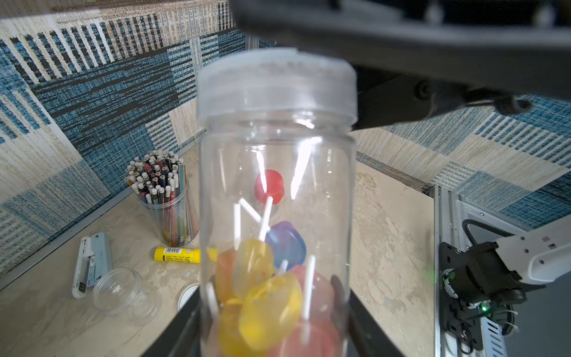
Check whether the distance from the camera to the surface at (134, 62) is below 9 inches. No
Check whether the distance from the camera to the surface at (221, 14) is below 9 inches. No
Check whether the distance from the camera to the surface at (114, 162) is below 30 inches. Yes
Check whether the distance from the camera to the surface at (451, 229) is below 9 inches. No
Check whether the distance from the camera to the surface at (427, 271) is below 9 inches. No
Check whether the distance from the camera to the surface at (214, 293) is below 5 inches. Yes
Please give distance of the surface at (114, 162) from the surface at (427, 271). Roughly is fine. 30 inches
